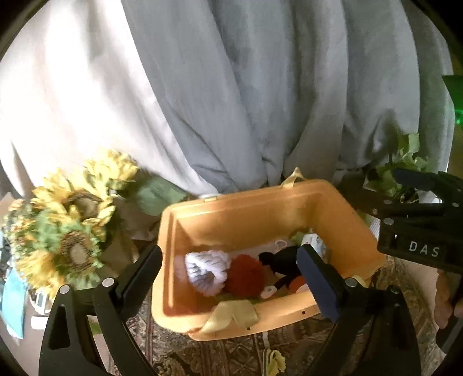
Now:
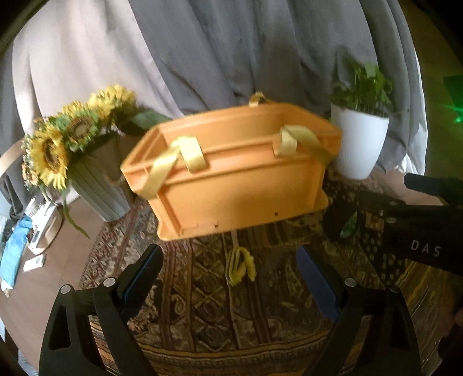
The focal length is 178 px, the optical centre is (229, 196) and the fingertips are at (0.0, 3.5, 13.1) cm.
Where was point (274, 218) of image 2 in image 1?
[302, 317]
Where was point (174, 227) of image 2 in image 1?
[207, 329]
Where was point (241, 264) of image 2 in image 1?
[274, 363]
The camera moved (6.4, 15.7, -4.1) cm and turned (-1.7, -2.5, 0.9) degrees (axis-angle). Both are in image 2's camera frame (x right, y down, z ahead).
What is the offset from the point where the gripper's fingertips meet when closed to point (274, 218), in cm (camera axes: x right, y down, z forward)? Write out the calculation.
In image 1: (302, 317)
Lens distortion: too large to triangulate
Estimated depth ≈ 26.8 cm
Right of the camera ≈ 7.0 cm
Down from the camera ≈ 3.5 cm
From the fingertips = (right, down, depth) − fingertips = (7.0, 3.5, 26.8) − (0.0, 3.5, 13.1) = (7.0, 0.0, 13.7) cm
Would the fingertips close on that exact spot? no
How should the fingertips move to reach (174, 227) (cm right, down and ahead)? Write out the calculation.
In image 1: (207, 329)
Lens distortion: too large to triangulate
Estimated depth ≈ 25.3 cm
Right of the camera ≈ -8.1 cm
Down from the camera ≈ 4.6 cm
From the fingertips = (right, down, depth) − fingertips = (-8.1, 4.6, 25.3) − (0.0, 3.5, 13.1) = (-8.1, 1.1, 12.2) cm
Would the fingertips close on that exact spot? no
